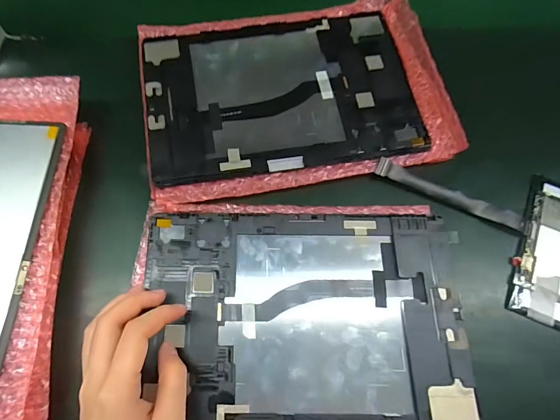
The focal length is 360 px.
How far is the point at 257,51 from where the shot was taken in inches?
14.10

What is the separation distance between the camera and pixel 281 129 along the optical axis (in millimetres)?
332

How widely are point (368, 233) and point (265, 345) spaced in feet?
0.412

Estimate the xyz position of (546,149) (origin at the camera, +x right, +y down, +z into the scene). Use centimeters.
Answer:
(29.0, -6.6, 43.5)

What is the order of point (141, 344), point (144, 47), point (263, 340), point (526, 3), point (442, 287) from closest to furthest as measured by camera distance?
point (141, 344)
point (263, 340)
point (442, 287)
point (144, 47)
point (526, 3)

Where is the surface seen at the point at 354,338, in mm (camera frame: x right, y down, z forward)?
(56, 99, 287)

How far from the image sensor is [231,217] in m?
0.306

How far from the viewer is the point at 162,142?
0.312m

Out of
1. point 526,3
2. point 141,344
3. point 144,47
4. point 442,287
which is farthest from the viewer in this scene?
point 526,3

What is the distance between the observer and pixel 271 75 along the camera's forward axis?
13.83 inches

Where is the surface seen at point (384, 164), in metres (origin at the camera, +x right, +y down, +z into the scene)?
(0.091, -0.041, 0.333)

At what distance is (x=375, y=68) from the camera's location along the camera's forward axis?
1.188 feet

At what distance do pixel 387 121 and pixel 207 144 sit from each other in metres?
0.166

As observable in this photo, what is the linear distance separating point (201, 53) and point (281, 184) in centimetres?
15.8

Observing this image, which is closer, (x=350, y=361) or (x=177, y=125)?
(x=350, y=361)

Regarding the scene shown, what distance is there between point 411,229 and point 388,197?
3.5 cm

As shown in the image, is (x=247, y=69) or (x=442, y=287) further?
(x=247, y=69)

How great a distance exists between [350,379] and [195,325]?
124 mm

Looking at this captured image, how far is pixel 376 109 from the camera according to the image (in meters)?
0.348

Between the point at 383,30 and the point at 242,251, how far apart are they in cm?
26.7

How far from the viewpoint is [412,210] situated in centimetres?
33.1

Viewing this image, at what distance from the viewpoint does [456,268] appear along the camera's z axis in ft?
1.043

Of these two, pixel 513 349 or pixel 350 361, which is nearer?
pixel 350 361
